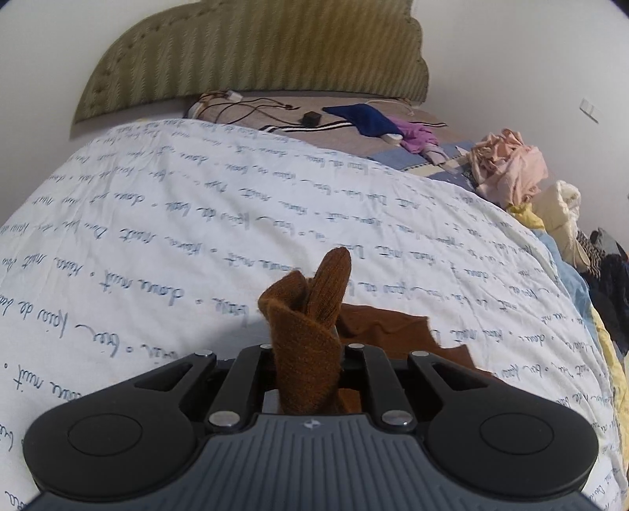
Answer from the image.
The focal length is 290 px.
the bed at 165,220 depth (centimetres): 32.9
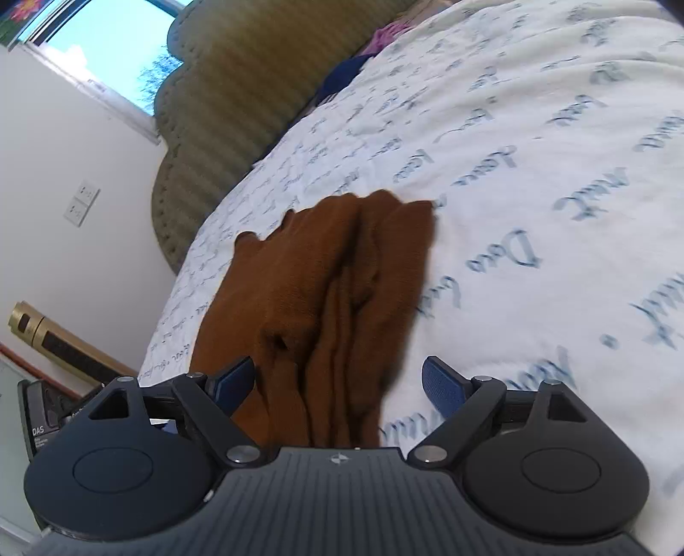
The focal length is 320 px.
the point at 293,95 depth (centimetres): 118.8
